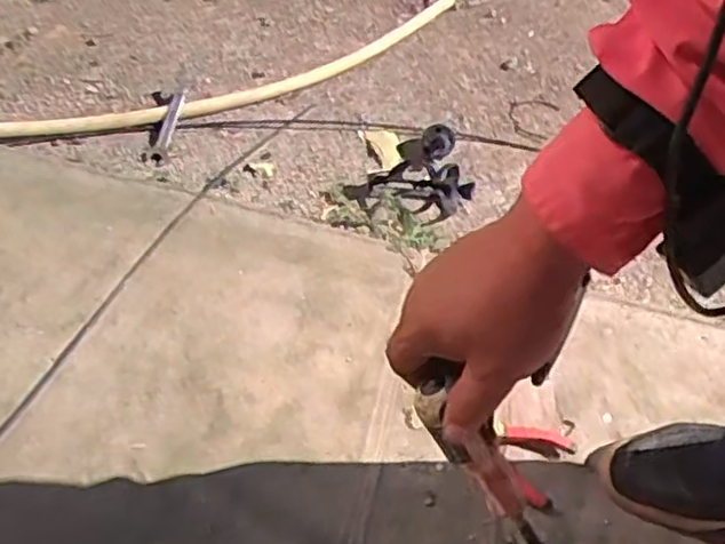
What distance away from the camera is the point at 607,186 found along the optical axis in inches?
13.92

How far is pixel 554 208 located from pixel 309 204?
677mm

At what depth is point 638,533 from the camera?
77.0cm

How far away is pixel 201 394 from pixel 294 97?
50.6cm

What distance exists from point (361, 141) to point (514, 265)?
76.3cm

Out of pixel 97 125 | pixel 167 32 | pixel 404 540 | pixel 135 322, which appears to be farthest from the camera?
pixel 167 32

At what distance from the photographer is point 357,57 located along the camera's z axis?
3.943 ft

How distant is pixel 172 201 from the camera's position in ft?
3.252

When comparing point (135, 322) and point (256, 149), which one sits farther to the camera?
point (256, 149)

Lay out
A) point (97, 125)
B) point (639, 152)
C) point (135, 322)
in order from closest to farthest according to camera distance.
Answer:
point (639, 152), point (135, 322), point (97, 125)

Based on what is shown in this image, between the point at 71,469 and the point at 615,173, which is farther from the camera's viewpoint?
the point at 71,469

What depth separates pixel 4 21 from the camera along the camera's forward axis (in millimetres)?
1176

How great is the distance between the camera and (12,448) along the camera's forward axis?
0.766 meters

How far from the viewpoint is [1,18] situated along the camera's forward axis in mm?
1177

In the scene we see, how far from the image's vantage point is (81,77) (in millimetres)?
1133

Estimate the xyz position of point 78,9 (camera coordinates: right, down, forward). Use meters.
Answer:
(-0.442, -0.408, 1.203)

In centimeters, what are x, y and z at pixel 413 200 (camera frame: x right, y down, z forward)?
(6.9, -9.7, 104.8)

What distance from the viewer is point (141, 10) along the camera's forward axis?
1.232 metres

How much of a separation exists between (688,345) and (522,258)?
611 mm

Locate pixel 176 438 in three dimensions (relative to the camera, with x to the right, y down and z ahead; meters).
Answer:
(-0.188, 0.169, 0.785)

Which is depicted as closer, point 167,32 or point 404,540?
point 404,540

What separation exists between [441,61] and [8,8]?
0.675 meters

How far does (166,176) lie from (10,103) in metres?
0.255
